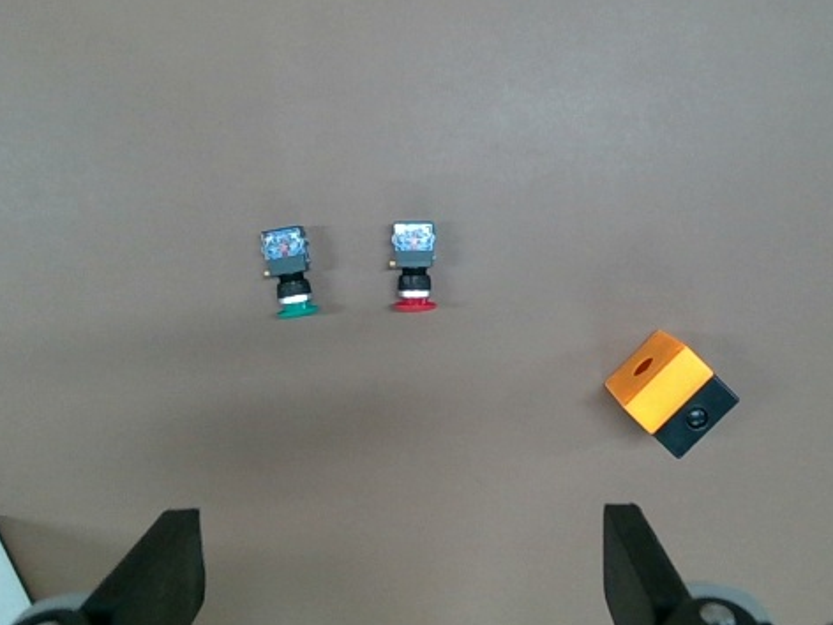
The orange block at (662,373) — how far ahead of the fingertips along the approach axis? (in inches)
Something like 15.0 inches.
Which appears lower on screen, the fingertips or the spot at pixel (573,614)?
In the picture, the spot at pixel (573,614) appears lower than the fingertips.
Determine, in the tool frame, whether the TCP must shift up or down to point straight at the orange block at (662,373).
Shift down.
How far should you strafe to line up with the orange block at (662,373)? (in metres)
That's 0.188 metres to the right.
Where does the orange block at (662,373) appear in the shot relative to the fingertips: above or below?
In the shot, the orange block at (662,373) is above the fingertips.
